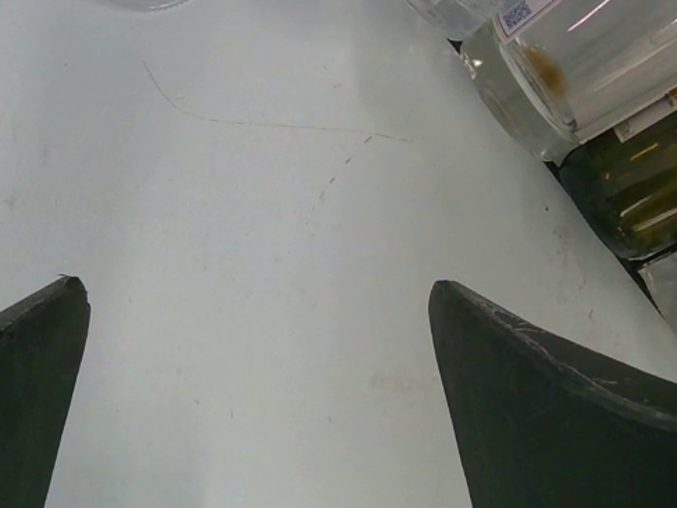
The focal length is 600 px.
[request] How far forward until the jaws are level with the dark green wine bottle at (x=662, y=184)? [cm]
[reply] 12.7 centimetres
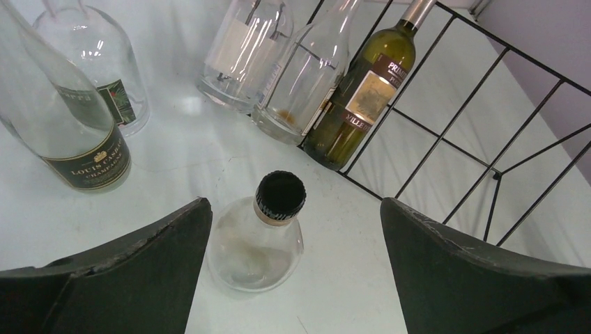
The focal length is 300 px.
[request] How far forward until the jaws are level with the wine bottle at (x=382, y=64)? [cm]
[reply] 26.9 centimetres
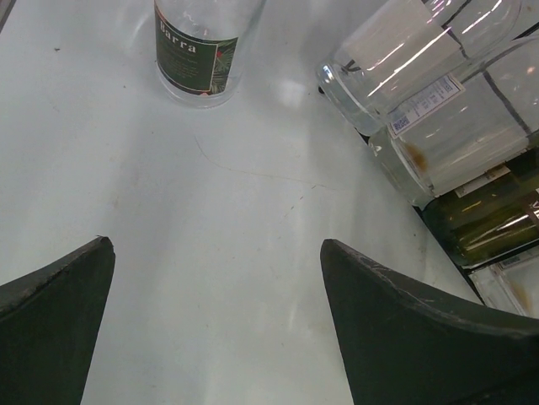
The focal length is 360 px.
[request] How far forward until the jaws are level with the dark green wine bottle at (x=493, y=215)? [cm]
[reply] 11.2 centimetres
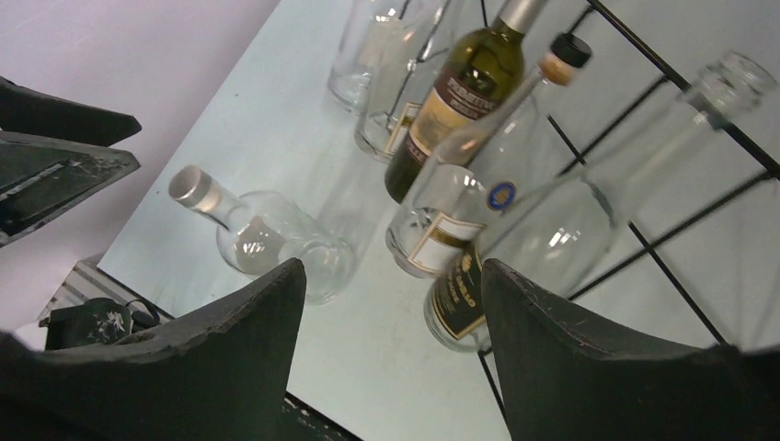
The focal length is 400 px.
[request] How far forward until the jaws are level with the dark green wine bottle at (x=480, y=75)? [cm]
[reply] 24.0 centimetres
